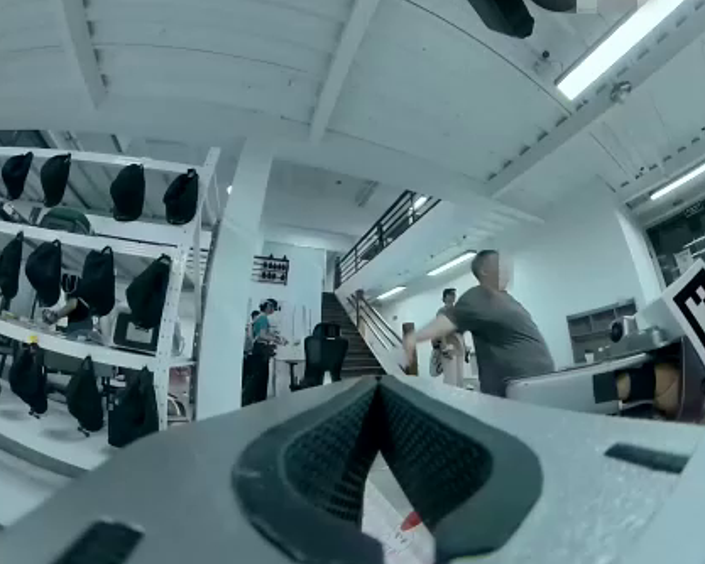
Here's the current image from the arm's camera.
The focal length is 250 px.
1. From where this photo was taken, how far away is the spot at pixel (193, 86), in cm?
148.4cm
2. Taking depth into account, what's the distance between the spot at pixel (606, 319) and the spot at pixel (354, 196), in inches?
154.8in
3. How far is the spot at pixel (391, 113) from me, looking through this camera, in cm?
182.2cm
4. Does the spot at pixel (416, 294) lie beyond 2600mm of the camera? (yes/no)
Yes
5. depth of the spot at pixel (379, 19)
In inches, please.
43.3in
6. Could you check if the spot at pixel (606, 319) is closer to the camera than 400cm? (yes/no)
Yes
